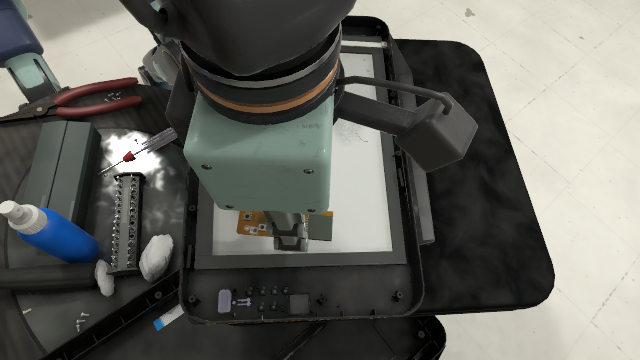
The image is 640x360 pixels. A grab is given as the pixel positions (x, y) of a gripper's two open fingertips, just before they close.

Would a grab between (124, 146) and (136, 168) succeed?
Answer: Yes

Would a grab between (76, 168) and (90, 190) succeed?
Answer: No

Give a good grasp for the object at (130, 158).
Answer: [[137, 140], [138, 170]]

